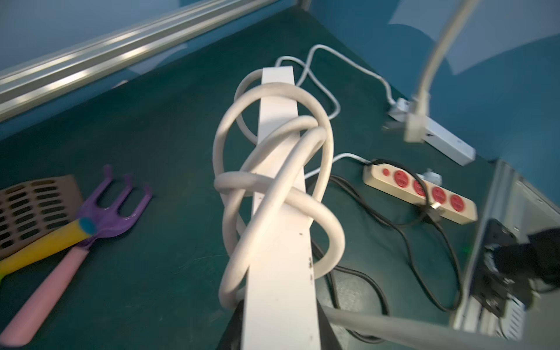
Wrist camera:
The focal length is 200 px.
the depth at the power strip near (x=280, y=296) (millimetres)?
Answer: roughly 70 mm
For this image, is the spot at (x=215, y=333) less than 100 mm away from the camera? Write 1 for yes and 0 for no.
Answer: 0
Please tell me the depth of the spot at (x=320, y=62) as seen from the camera. [millimetres]
Answer: roughly 505 mm
What is the distance between the camera and the spot at (x=169, y=11) (millimetres)?
Answer: roughly 346 mm
Which is further off, the spot at (x=431, y=281) or the spot at (x=293, y=223)?
Answer: the spot at (x=431, y=281)
From the camera, how far is the spot at (x=449, y=278) (millimetres)?
Answer: roughly 381 mm
Compute the depth of the spot at (x=305, y=39) in camera coordinates. [millimetres]
Answer: roughly 523 mm
